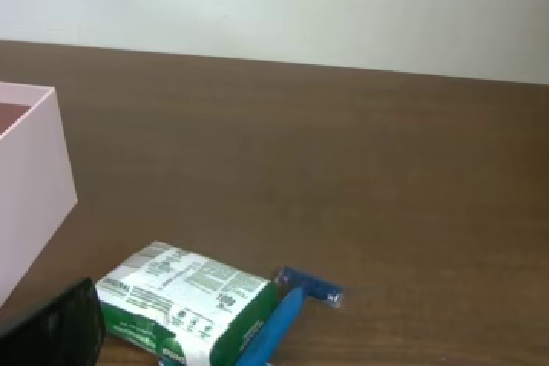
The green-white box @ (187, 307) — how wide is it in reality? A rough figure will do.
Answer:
My estimate is 5 cm.
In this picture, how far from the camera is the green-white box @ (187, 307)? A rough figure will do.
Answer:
Roughly 25 cm.
